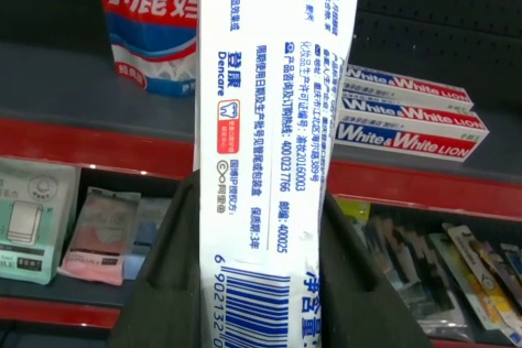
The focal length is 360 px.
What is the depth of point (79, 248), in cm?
69.9
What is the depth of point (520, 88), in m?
0.56
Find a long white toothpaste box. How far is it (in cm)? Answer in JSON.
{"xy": [385, 124], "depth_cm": 36.9}
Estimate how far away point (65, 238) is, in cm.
72.5
